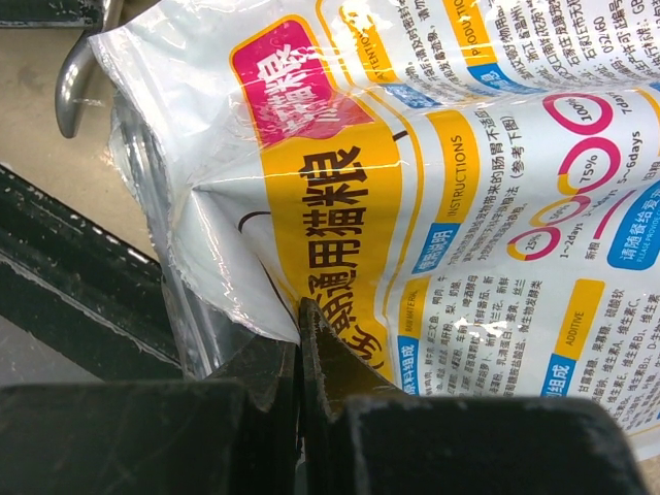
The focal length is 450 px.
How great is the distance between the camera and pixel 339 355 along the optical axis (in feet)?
0.321

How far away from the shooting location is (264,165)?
102 mm

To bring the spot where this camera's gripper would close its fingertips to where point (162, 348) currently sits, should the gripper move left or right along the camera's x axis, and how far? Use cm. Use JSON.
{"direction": "left", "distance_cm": 12.2}

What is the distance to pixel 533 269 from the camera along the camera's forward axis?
132 millimetres

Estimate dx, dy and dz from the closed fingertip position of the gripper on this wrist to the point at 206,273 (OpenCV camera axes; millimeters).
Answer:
(-19, -22, -40)

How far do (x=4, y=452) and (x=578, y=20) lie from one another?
0.163 m

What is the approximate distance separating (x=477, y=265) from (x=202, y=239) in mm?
77

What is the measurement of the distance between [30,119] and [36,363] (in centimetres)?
19.8

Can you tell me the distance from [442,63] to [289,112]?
49 mm

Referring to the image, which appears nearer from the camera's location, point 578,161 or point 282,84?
point 578,161

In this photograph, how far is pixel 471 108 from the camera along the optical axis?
11.0 centimetres

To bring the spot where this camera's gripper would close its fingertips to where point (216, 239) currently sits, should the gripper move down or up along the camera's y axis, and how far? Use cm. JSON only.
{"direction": "up", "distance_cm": 3.0}

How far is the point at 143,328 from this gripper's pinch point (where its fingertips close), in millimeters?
242

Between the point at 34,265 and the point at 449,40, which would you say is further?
the point at 34,265

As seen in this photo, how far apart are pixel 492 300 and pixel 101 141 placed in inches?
11.83

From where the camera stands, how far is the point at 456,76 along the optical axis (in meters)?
0.135

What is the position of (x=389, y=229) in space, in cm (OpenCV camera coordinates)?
(1.4, -0.4, 11.2)

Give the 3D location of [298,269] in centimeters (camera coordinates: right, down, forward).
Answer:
(-0.9, 0.6, 12.0)

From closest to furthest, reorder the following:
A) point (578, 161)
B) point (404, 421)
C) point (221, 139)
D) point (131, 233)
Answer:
point (404, 421) < point (578, 161) < point (221, 139) < point (131, 233)

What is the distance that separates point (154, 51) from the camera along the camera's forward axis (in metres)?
0.145

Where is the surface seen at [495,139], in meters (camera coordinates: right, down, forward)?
(0.037, -0.024, 0.104)

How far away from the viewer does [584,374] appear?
14.6cm

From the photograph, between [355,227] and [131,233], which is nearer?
[355,227]

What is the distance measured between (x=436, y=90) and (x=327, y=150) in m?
0.045

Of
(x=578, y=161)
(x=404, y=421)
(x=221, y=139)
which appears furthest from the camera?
(x=221, y=139)

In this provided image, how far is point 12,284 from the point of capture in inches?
13.55

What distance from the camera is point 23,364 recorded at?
35.9 cm
